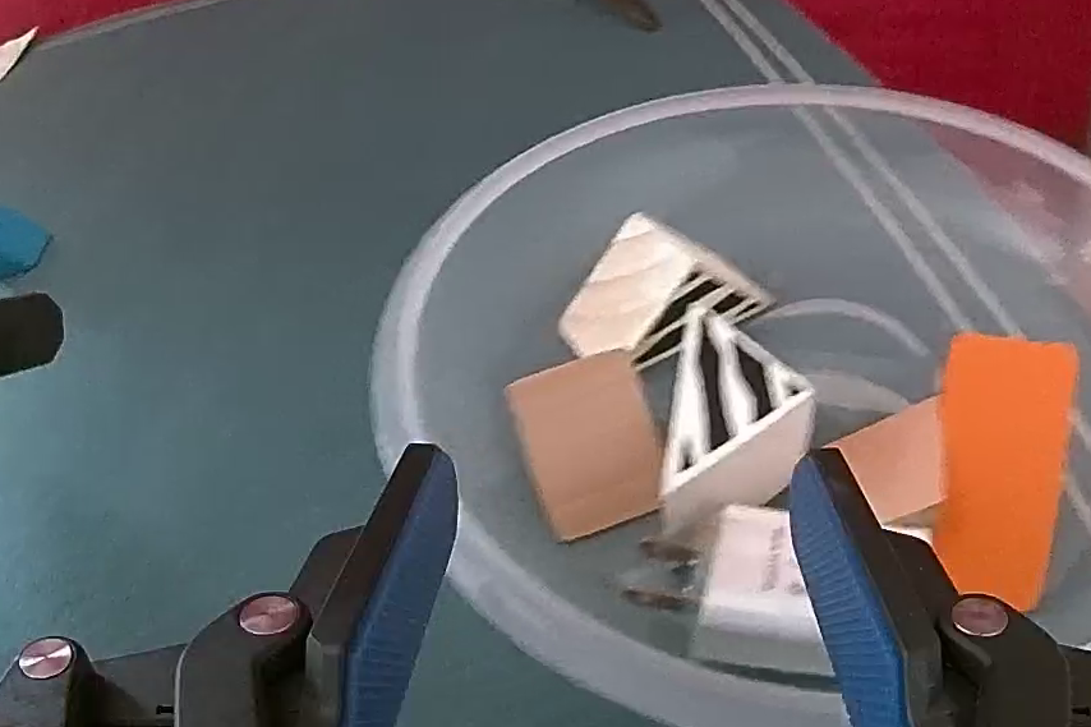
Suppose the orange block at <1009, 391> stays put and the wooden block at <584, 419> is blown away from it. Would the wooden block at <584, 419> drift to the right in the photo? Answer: no
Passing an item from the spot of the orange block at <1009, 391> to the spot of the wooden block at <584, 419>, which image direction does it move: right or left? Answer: left
